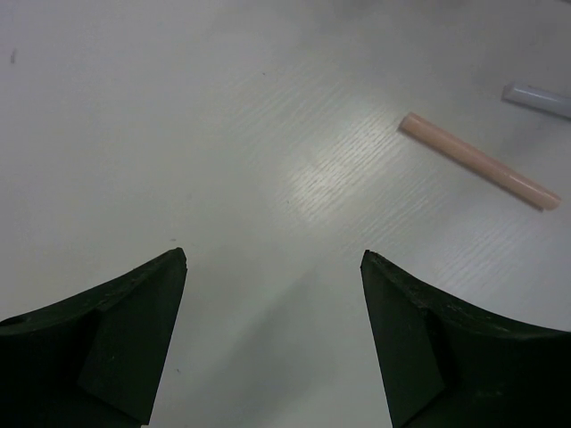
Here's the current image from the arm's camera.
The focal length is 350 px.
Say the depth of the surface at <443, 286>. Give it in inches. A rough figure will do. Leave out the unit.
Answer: 10
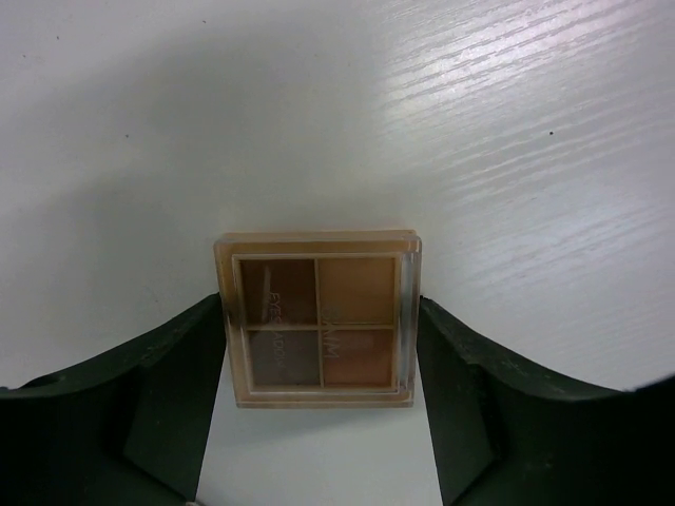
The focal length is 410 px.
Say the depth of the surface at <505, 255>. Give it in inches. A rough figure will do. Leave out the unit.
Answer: 6
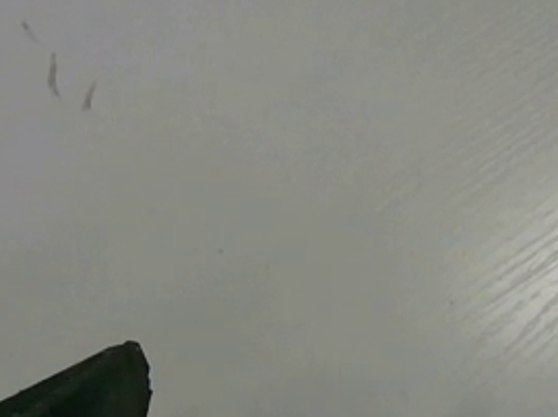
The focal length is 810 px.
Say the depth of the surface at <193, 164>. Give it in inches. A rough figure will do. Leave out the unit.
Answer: 13
